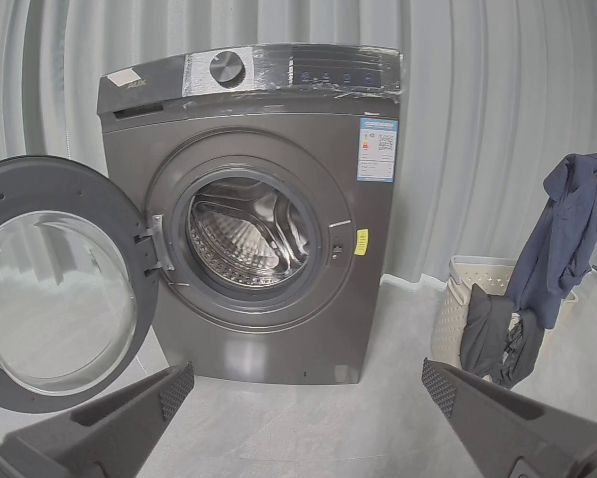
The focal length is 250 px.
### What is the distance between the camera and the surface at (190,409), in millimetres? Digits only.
582

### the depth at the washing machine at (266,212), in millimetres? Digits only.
735

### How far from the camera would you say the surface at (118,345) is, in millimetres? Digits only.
376

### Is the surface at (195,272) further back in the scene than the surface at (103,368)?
yes

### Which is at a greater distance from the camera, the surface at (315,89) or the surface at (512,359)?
surface at (512,359)

